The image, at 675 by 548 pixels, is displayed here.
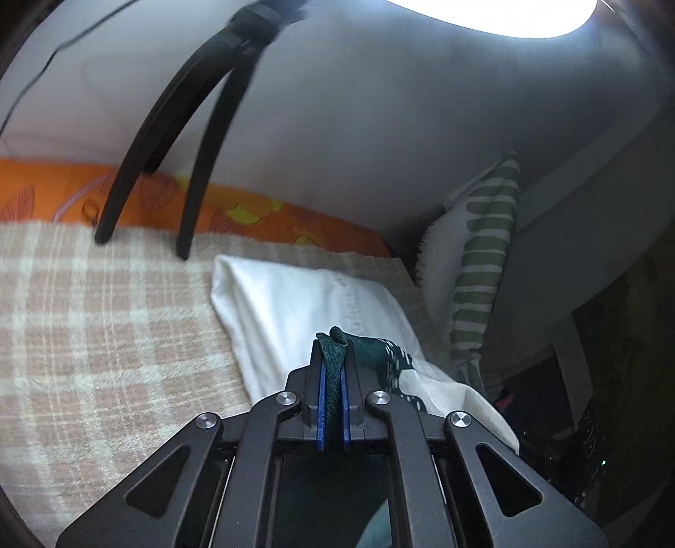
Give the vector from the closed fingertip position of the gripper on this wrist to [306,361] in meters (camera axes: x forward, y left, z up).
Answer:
(0.045, 0.017, -0.021)

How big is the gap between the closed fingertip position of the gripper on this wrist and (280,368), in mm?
48

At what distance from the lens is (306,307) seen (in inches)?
8.20

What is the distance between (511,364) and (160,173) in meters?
1.60

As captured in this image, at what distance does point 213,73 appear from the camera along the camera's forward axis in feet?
0.33

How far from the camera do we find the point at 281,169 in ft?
0.97

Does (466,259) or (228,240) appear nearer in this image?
(228,240)

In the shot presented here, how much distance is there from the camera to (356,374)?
0.308 ft

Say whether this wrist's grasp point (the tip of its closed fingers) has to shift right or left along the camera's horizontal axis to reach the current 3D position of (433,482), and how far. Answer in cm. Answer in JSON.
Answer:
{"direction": "right", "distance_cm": 2.4}

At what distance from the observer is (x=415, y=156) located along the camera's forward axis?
1.211 ft

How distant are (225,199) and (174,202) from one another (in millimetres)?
69

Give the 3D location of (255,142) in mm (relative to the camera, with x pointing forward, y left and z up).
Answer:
(240, 81, 148)

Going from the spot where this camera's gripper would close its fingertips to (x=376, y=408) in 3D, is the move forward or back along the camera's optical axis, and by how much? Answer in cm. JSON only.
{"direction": "back", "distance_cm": 5.7}

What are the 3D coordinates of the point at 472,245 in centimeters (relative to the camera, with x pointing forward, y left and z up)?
(52.1, -31.8, 8.1)

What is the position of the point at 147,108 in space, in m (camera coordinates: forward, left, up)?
(0.134, 0.148, 0.139)

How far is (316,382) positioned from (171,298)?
5.20 inches

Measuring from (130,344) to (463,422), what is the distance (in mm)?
175

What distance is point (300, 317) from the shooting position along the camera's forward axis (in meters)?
0.20

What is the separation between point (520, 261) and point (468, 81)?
1174mm

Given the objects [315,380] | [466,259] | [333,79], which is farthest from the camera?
[466,259]

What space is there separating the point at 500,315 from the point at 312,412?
1424 millimetres

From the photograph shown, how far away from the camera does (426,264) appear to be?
0.56 m

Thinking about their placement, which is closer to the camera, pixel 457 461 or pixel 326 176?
pixel 457 461

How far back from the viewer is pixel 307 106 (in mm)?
222

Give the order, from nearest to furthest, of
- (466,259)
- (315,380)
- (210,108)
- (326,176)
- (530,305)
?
(315,380), (210,108), (326,176), (466,259), (530,305)

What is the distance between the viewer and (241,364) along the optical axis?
166 millimetres

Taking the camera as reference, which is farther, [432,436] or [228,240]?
[228,240]
